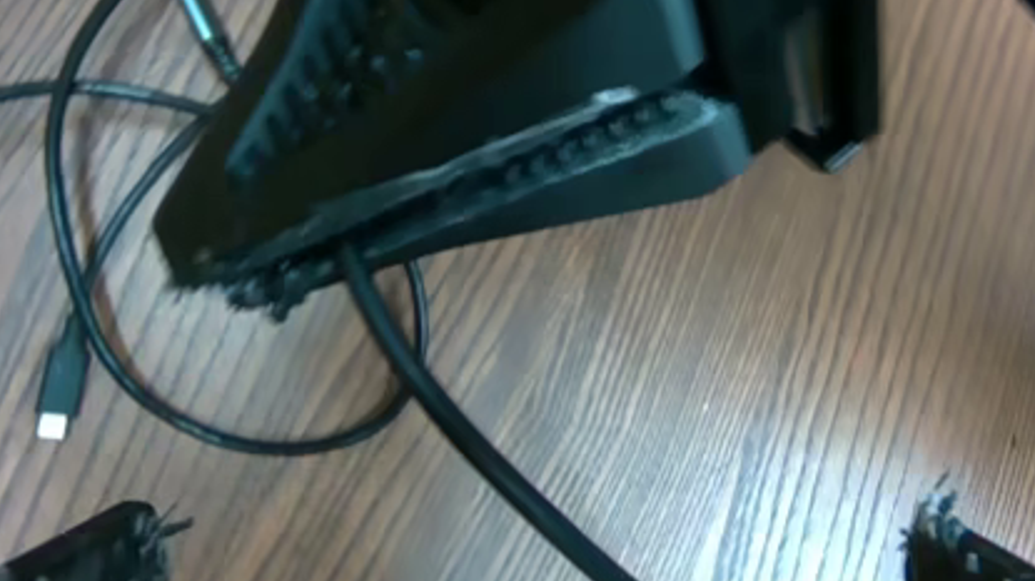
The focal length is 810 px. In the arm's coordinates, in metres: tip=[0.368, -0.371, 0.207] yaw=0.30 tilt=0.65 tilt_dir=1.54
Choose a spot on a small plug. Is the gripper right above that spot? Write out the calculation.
Small plug: pixel (71, 352)
Going straight down, the gripper lands at: (403, 439)
Offset right in the picture ≈ -0.113 m
Offset up in the picture ≈ 0.029 m
Picture right, in the arm's axes = (cos(yaw), sin(yaw)) = (cos(0.30), sin(0.30)) = (0.955, 0.296)
Picture up, in the arm's axes = (-sin(yaw), cos(yaw)) = (-0.296, 0.955)
Move = offset right × picture right + offset up × picture up = -0.113 × (0.955, 0.296) + 0.029 × (-0.296, 0.955) = (-0.116, -0.006) m
New position = tip + move = (0.368, -0.371) + (-0.116, -0.006) = (0.252, -0.377) m
Distance to move = √((-0.116)² + (-0.006)²) = 0.116 m
Lined up (within 0.02 m)? 0.116 ≥ 0.02, so no
